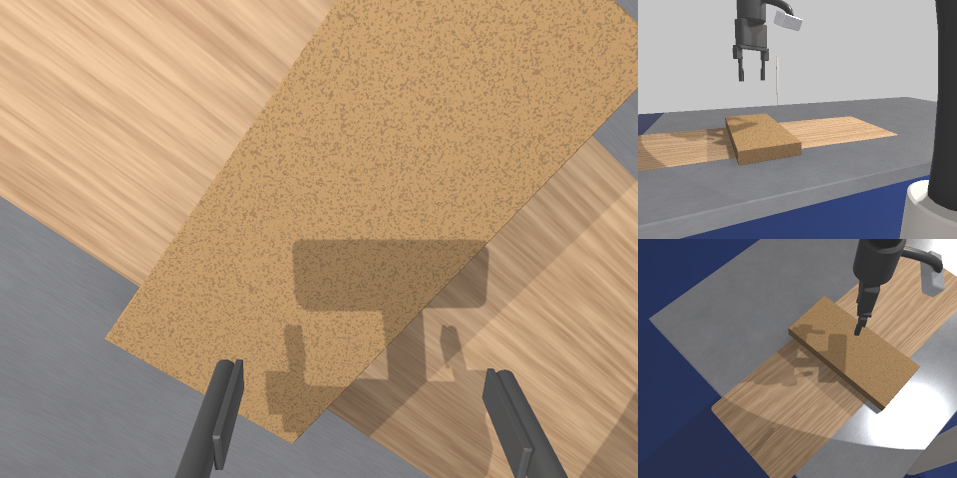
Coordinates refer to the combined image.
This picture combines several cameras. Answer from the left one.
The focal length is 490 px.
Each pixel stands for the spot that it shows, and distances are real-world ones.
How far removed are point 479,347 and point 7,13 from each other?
28.8cm

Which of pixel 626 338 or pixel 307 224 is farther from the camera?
pixel 626 338

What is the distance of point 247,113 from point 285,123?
33 mm

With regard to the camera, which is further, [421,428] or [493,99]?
[421,428]

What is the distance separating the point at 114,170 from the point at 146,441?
179 mm

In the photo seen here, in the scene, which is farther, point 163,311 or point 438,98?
point 163,311

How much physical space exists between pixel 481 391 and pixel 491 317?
0.05 metres

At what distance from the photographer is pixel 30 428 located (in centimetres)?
31.1

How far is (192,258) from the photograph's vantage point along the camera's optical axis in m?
0.23

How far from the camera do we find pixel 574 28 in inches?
7.54

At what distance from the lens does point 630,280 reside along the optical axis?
10.44 inches

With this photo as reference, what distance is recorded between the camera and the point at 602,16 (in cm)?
19.0

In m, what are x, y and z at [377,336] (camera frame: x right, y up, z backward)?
(0.030, -0.049, -0.249)

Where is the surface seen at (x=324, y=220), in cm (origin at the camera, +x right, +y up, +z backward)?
(0.2, 0.8, -22.4)

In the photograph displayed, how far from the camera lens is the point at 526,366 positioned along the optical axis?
0.946ft

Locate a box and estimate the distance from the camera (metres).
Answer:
(373, 189), 0.218 metres

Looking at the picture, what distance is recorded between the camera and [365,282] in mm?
237

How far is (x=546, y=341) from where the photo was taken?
0.28 metres
